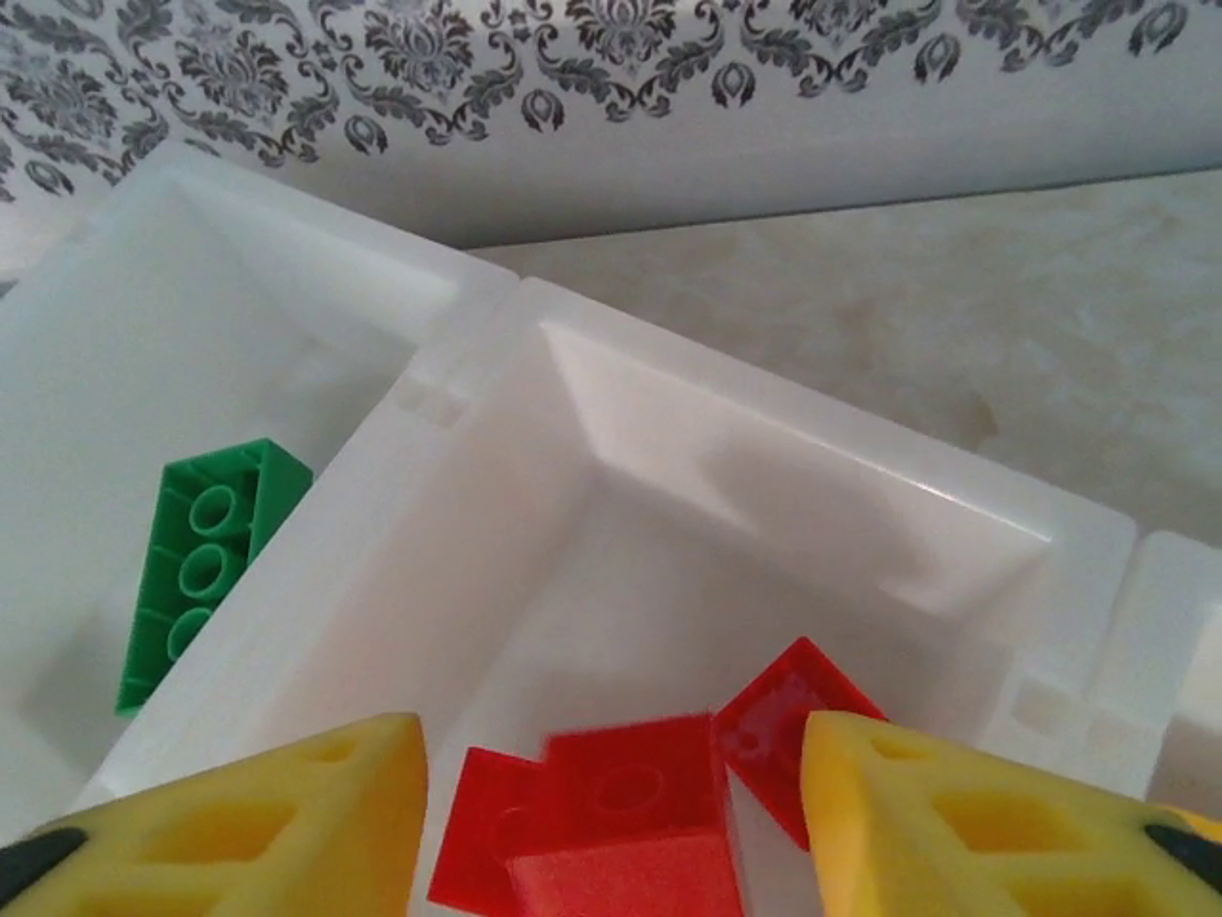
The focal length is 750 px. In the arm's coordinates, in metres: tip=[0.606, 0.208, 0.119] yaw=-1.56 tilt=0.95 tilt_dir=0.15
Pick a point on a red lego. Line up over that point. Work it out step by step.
Red lego: at (760, 725)
Where the gripper would land: (691, 805)
Offset right in the image ≈ 0.018 m
Offset up in the image ≈ 0.014 m
Image right, in the arm's axes = (cos(yaw), sin(yaw)) = (cos(-1.56), sin(-1.56)) = (0.011, -1.000)
Image up, in the arm's axes = (-sin(yaw), cos(yaw)) = (1.000, 0.011)
Move = offset right × image right + offset up × image up = 0.018 × (0.011, -1.000) + 0.014 × (1.000, 0.011) = (0.014, -0.018) m
Target = tip + move = (0.606, 0.208) + (0.014, -0.018) = (0.620, 0.190) m
Length of the move = √(0.014² + (-0.018)²) = 0.023 m
Already lined up (within 0.02 m)? 0.023 ≥ 0.02, so no
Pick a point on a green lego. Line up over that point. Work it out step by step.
Green lego: at (222, 505)
Where the gripper would land: (691, 805)
Offset right in the image ≈ -0.109 m
Offset up in the image ≈ 0.067 m
Image right, in the arm's axes = (cos(yaw), sin(yaw)) = (cos(-1.56), sin(-1.56)) = (0.011, -1.000)
Image up, in the arm's axes = (-sin(yaw), cos(yaw)) = (1.000, 0.011)
Move = offset right × image right + offset up × image up = -0.109 × (0.011, -1.000) + 0.067 × (1.000, 0.011) = (0.066, 0.110) m
Target = tip + move = (0.606, 0.208) + (0.066, 0.110) = (0.672, 0.318) m
Length of the move = √(0.066² + 0.110²) = 0.128 m
Already lined up (within 0.02 m)? 0.128 ≥ 0.02, so no
